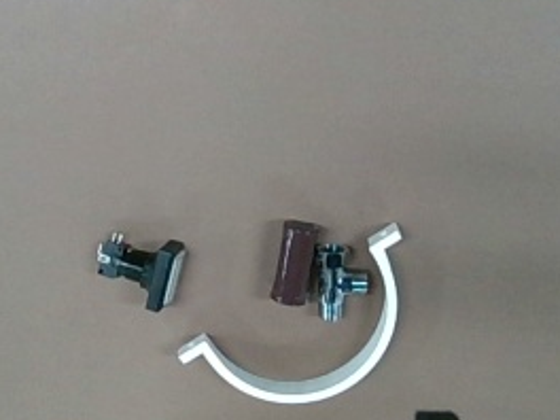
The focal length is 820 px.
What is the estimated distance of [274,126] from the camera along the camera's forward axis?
63.1 centimetres

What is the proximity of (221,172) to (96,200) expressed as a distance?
102mm

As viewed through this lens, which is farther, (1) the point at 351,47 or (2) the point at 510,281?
(2) the point at 510,281

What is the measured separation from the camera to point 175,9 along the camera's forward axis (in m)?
0.608

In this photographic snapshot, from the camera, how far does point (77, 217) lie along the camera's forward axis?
0.646m

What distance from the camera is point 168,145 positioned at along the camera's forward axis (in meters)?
0.633

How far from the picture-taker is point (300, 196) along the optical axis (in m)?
0.644

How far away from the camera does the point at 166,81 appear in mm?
621

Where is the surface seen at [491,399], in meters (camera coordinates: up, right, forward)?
(-0.152, 0.169, 0.687)

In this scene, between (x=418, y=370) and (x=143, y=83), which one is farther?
(x=418, y=370)

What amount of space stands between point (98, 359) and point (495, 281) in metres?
0.324

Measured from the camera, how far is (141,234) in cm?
65.0

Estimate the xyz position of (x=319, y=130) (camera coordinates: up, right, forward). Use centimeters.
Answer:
(6.2, 2.9, 63.2)

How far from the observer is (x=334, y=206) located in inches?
25.48

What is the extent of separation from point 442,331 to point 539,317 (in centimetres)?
7.7

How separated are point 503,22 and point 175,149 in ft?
0.871

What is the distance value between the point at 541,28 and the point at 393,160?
146 mm

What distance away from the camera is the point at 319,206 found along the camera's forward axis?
2.123ft

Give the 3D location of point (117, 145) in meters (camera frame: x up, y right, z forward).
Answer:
(0.051, -0.127, 0.633)
